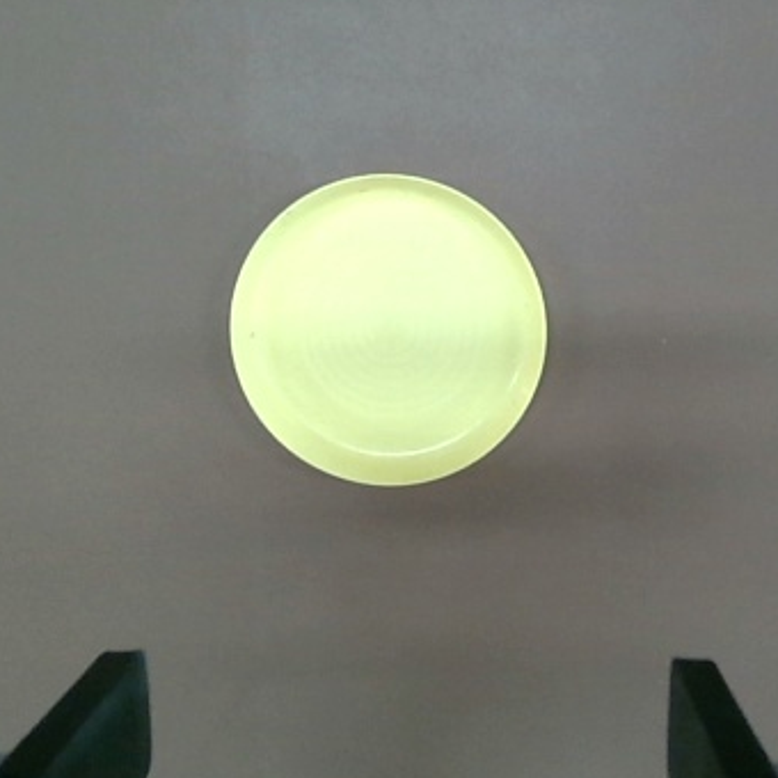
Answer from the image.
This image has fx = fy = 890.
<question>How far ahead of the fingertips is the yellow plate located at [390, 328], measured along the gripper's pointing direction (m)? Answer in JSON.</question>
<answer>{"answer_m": 0.378}</answer>
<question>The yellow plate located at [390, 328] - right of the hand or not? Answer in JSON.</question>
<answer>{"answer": false}</answer>
